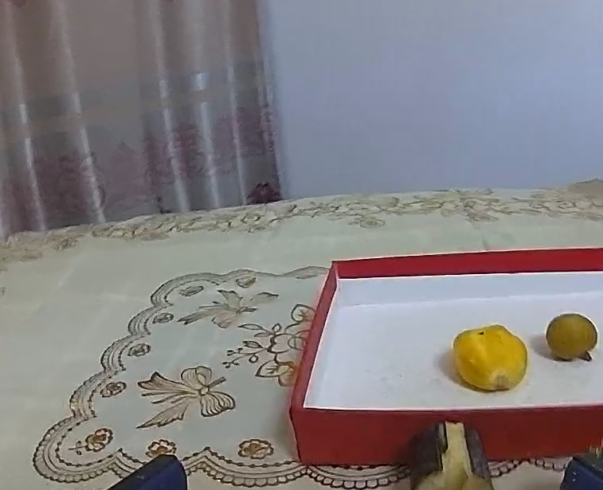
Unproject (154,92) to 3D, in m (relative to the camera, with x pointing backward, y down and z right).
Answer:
(-1.221, -0.326, -0.315)

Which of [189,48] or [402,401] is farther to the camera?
[189,48]

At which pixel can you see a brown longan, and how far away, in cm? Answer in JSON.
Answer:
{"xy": [571, 335], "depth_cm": 32.0}

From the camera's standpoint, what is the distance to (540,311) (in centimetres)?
39.1

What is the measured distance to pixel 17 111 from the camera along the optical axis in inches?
38.28

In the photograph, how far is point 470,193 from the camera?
0.714 m

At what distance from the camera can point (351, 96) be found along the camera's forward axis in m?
1.369

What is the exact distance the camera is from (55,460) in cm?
29.9

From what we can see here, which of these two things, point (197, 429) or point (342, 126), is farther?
point (342, 126)

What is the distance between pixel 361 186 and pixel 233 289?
969mm

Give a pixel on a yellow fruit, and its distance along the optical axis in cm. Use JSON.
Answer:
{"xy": [490, 358], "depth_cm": 30.5}

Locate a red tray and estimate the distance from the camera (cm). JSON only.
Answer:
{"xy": [573, 429], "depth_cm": 24.3}

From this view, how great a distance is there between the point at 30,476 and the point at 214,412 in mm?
113

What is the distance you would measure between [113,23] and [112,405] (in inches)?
36.62

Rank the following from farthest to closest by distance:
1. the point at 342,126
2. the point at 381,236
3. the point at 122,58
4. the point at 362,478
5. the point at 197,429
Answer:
1. the point at 342,126
2. the point at 122,58
3. the point at 381,236
4. the point at 197,429
5. the point at 362,478

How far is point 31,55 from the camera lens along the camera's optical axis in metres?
0.978

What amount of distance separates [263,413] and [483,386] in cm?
12.2

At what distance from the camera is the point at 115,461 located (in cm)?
29.3

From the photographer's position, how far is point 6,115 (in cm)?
95.5

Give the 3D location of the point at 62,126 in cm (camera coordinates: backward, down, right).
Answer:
(-102.5, -22.5, -44.1)
